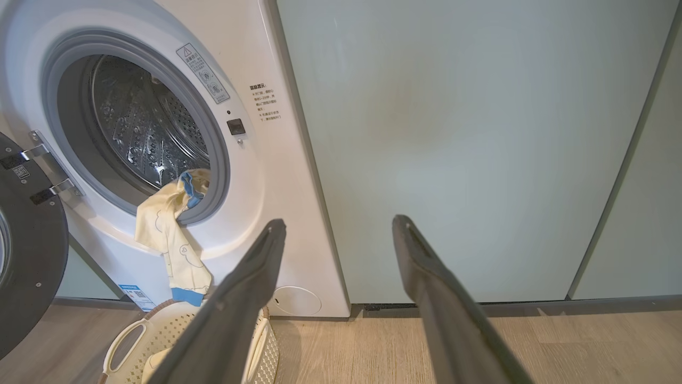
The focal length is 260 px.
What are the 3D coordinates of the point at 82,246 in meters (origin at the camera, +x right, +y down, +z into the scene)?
(-0.608, 0.125, 0.584)

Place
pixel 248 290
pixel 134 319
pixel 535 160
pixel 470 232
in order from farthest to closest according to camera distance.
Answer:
1. pixel 134 319
2. pixel 470 232
3. pixel 535 160
4. pixel 248 290

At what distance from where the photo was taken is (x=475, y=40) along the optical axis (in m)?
0.277

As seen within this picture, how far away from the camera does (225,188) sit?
18.07 inches

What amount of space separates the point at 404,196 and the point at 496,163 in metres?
0.133

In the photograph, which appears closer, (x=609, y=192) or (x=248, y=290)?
(x=248, y=290)

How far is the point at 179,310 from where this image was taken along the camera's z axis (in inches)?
22.76

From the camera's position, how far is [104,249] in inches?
22.66

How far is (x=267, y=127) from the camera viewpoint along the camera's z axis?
1.184 feet

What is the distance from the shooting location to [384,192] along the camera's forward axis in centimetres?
39.6

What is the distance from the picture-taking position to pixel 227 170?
439 mm

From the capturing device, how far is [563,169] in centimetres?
34.2

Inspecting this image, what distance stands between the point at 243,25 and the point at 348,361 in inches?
24.18

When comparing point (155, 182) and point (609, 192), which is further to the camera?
point (155, 182)

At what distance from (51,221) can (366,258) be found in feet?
1.965

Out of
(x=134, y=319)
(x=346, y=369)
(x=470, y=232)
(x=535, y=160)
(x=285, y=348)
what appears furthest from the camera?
(x=134, y=319)

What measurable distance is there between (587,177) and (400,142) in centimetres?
26.2

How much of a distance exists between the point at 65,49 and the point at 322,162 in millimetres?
419

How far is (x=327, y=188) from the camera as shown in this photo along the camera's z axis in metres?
0.403

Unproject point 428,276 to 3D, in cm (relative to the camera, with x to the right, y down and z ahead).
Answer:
(2.7, 2.6, 8.0)

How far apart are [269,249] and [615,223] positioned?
526 mm

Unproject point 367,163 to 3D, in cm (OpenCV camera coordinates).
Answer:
(4.0, -4.2, 37.3)

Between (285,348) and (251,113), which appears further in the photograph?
(285,348)
